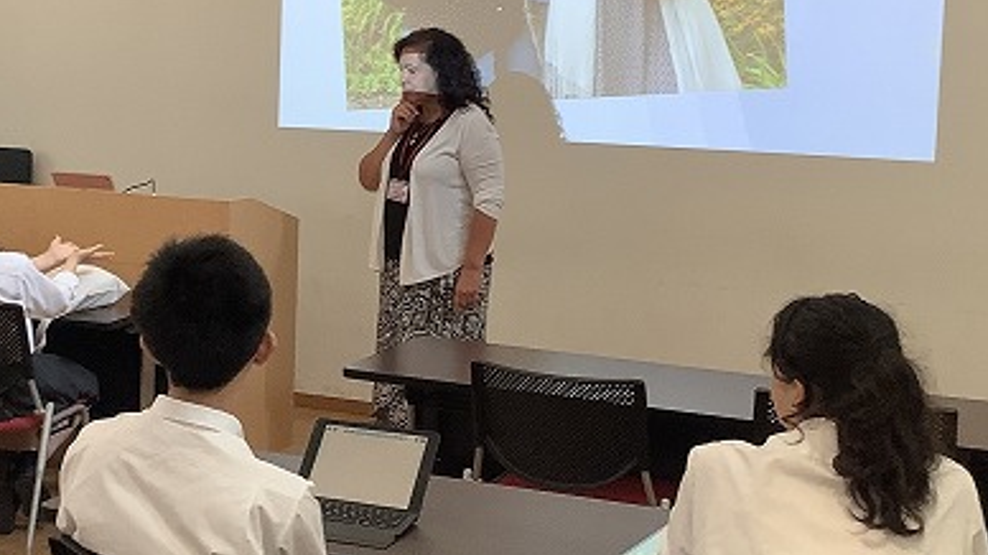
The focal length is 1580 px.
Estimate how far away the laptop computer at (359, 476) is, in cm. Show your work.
Endpoints: (298, 473), (431, 473)
Physical size ≈ 21.6 cm
Apparent size = 431 − 298 = 133 px
Depth = focal length × physical size ÷ apparent size = 1580 × 21.6 ÷ 133 = 256.6 cm
